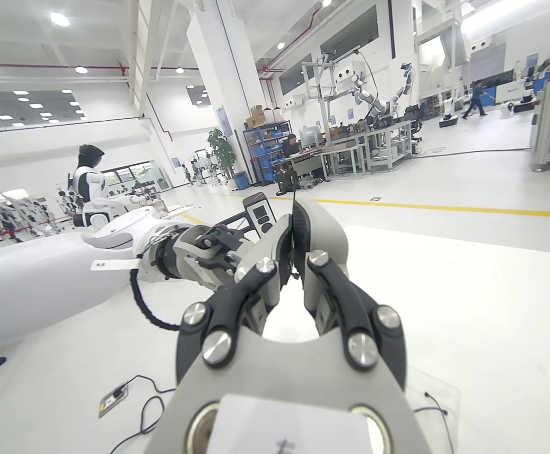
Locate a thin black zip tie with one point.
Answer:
(294, 198)

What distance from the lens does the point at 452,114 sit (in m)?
5.488

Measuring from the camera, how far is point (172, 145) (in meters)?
6.542

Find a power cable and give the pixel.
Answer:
[154,384]

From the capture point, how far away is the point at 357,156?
4.139 meters

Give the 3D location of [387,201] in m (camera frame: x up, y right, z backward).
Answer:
(0.139, 1.265, -2.508)

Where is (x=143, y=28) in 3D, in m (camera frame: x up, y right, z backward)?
(4.524, -3.641, -4.700)

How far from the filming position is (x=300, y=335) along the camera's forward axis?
383mm

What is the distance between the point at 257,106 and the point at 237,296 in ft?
19.249

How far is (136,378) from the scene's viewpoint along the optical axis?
1158 mm

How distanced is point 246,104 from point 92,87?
477.3 centimetres

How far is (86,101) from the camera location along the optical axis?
5.629 m

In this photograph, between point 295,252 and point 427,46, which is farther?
point 427,46

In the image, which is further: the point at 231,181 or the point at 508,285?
the point at 231,181

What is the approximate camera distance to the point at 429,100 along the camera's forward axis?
216.76 inches

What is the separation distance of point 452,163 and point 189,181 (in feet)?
23.250

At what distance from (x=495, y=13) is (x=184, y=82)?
28.453 ft

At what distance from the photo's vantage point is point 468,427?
22.1cm

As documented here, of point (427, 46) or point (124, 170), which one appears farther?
point (124, 170)
